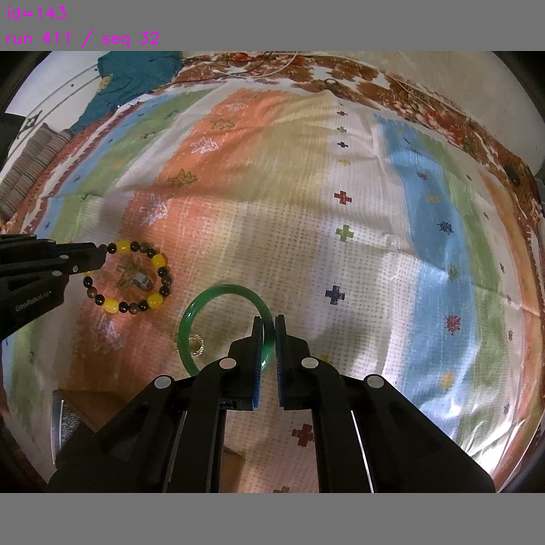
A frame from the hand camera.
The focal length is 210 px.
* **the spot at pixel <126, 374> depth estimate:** 13.5 centimetres.
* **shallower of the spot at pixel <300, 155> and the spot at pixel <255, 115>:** The spot at pixel <300, 155>.
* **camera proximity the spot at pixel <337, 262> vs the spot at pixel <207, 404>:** The spot at pixel <207, 404>.
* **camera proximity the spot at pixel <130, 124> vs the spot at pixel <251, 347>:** The spot at pixel <251, 347>.
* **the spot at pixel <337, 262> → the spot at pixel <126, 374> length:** 21.1 centimetres.
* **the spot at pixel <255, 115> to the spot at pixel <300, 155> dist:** 14.2 centimetres.
